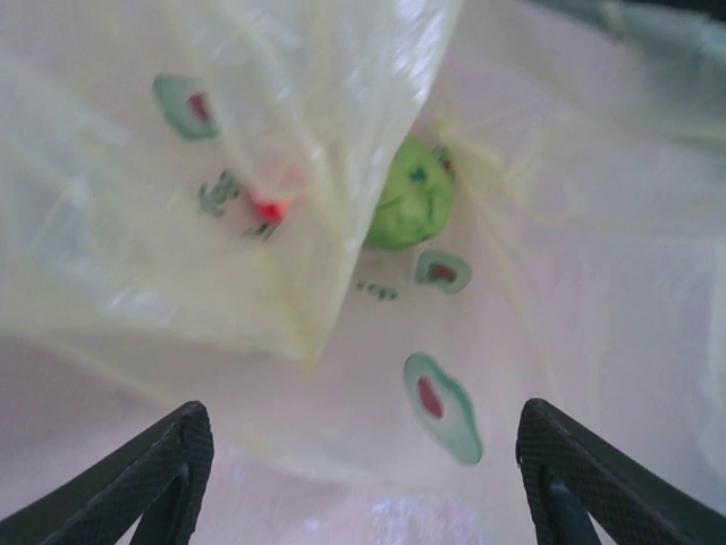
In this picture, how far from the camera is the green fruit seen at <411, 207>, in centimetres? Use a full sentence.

In camera coordinates, the green fruit seen at <411, 207> has a depth of 26.0 centimetres.

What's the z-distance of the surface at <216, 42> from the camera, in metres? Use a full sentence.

The estimated depth of the surface at <216, 42> from the camera is 0.287 metres.

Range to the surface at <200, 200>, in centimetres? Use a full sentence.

In camera coordinates, the surface at <200, 200> has a depth of 25.0 centimetres.

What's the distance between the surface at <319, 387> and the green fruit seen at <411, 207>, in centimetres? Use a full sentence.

The Euclidean distance from the surface at <319, 387> to the green fruit seen at <411, 207> measures 11.6 centimetres.

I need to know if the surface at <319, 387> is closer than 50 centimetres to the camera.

yes

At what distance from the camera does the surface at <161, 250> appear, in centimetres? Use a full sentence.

The surface at <161, 250> appears at a camera distance of 22.7 centimetres.

